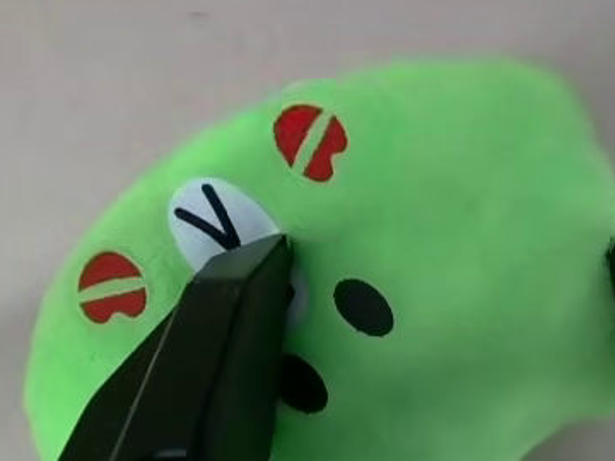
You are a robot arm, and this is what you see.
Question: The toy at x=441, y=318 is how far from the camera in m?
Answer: 0.094 m

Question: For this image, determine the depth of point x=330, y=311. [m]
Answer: 0.100 m

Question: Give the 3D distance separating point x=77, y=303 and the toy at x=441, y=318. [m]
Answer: 0.054 m

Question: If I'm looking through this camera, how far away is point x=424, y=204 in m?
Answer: 0.098 m

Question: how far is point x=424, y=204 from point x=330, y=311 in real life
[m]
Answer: 0.021 m

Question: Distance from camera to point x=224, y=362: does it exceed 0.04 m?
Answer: Yes

